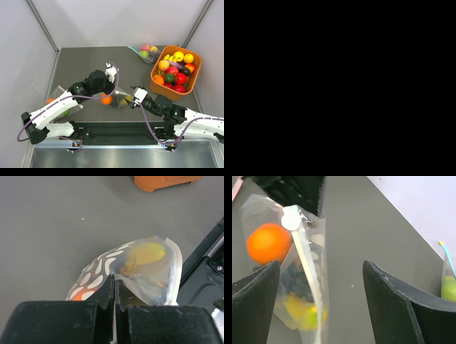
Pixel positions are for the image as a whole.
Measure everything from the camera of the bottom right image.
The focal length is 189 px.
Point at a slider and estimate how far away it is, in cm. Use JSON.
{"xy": [291, 221], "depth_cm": 17.6}
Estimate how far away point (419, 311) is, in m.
0.06
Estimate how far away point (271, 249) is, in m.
0.31
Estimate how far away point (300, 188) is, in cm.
18.8
